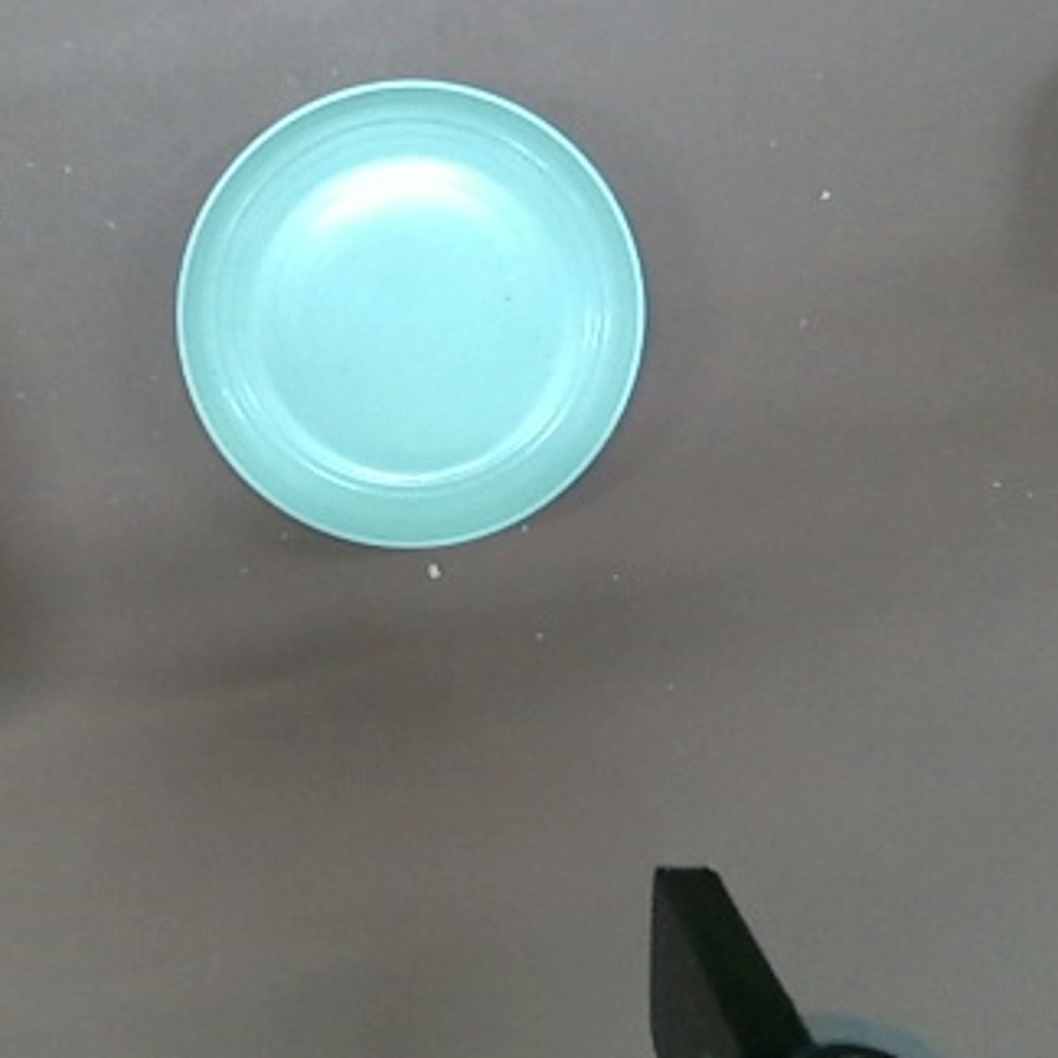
**Grasp planning: width of the mint-green plate? Reply in plain English.**
Best guess: 197mm.

**How much distance separates the camera from the mint-green plate? Reply in plain English.**
Estimated at 549mm.

